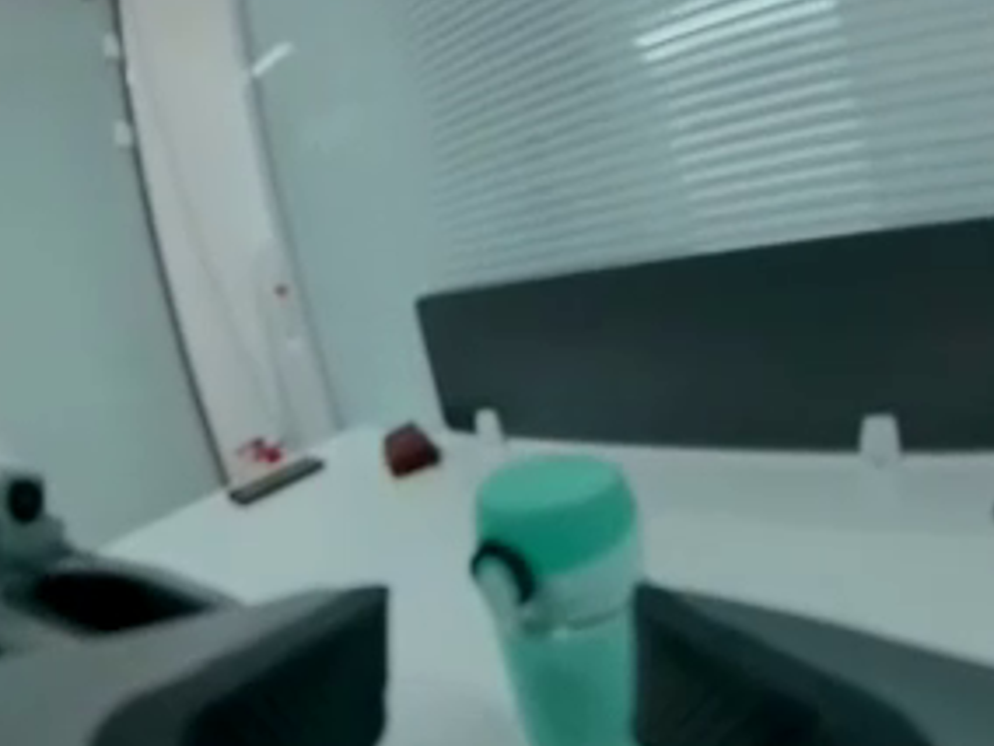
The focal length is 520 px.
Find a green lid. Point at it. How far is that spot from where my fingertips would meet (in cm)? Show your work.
Where the fingertips would meet: at (461, 583), depth ~ 10.7 cm
Green lid: at (547, 509), depth ~ 16.0 cm
Ahead = object depth - fingertip depth = 16.0 - 10.7 = 5.3 cm
Right of the fingertips ~ 2.4 cm
Down from the fingertips ~ 0.2 cm
Distance = sqrt(ahead**2 + right**2 + down**2) = sqrt(5.3**2 + 2.4**2 + 0.2**2) = 5.8 cm
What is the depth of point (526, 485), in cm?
18.0
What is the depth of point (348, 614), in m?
0.089
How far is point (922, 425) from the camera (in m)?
0.462
